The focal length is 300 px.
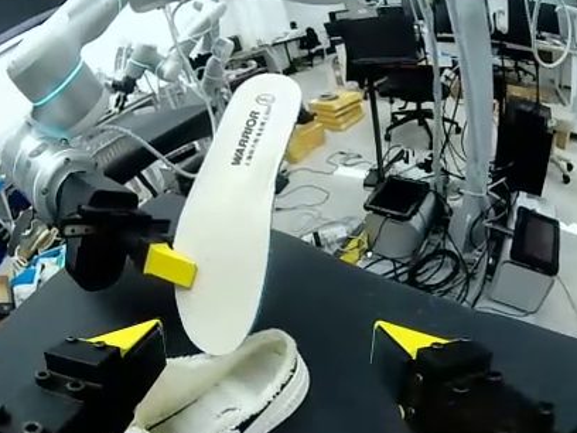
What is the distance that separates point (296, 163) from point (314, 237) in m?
0.97

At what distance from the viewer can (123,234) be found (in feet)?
0.78

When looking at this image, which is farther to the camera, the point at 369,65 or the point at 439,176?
the point at 369,65

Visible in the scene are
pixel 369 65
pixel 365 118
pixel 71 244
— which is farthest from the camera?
pixel 365 118

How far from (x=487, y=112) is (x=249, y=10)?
5.29 m

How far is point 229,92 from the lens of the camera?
6.108 ft

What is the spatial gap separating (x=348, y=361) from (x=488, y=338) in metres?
0.15

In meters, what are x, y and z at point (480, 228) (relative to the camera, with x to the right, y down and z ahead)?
(0.746, 0.044, 0.991)

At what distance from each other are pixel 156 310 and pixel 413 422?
39.0cm

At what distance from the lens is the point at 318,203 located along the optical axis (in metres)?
1.87

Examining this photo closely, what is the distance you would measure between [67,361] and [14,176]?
393 mm

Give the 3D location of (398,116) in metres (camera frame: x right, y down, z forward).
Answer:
(0.984, -0.887, 2.443)

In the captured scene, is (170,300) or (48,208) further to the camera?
(170,300)

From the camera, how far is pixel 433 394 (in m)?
0.06

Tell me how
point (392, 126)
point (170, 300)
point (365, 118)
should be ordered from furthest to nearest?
point (365, 118) → point (392, 126) → point (170, 300)

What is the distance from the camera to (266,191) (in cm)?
22.1

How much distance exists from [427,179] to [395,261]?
37.1cm

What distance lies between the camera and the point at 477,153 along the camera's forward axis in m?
0.82

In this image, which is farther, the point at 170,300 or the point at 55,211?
the point at 170,300

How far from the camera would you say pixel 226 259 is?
0.717ft

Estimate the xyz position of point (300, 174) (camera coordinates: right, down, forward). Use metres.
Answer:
(0.089, -0.307, 2.189)

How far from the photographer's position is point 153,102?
3.49m

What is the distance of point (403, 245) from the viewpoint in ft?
3.58
